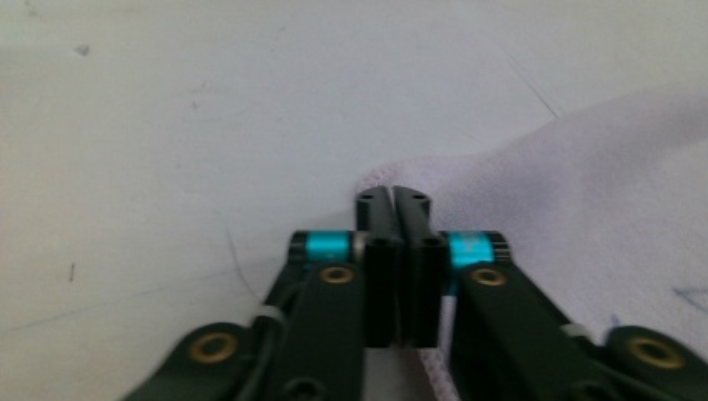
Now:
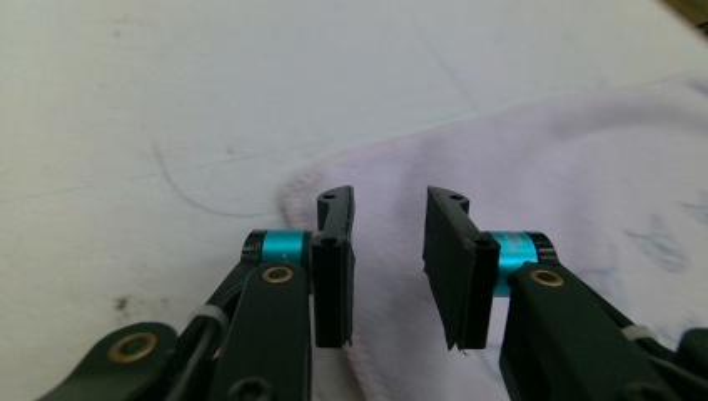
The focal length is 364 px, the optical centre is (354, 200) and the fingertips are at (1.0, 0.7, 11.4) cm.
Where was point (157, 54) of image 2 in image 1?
[233, 123]
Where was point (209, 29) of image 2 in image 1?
[284, 89]
